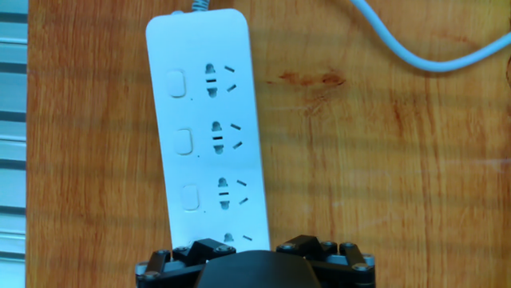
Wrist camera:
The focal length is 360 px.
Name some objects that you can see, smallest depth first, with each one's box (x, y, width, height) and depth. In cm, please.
1. white power strip: [146, 10, 124, 241], 26.3 cm
2. white cable: [351, 0, 160, 72], 27.9 cm

